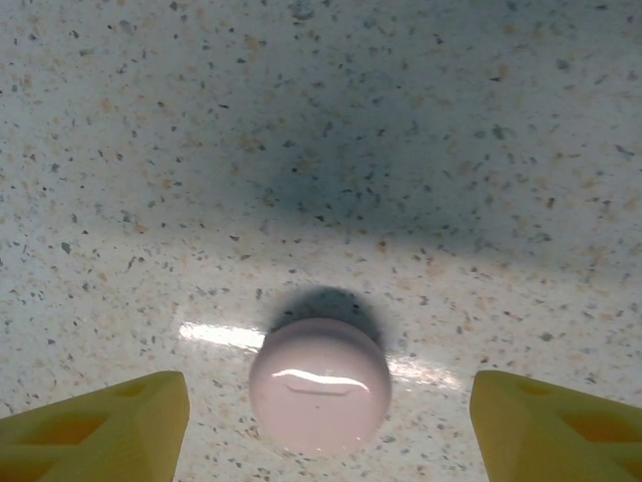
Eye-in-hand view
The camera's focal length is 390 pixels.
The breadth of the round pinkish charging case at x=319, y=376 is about 0.047 meters.
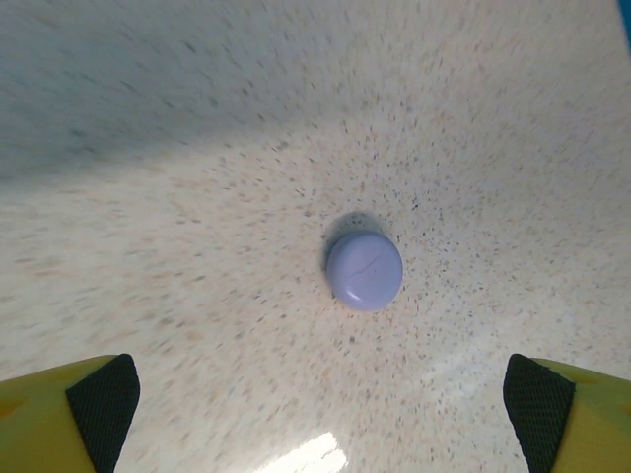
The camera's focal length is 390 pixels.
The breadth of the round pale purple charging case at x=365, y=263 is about 0.048 meters.
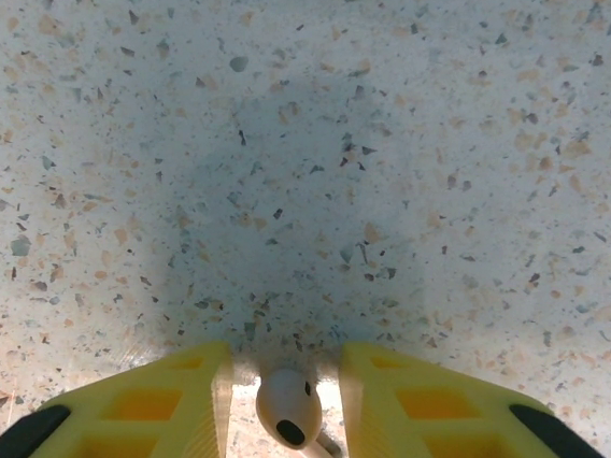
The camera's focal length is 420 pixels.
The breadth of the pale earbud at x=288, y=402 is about 0.016 meters.
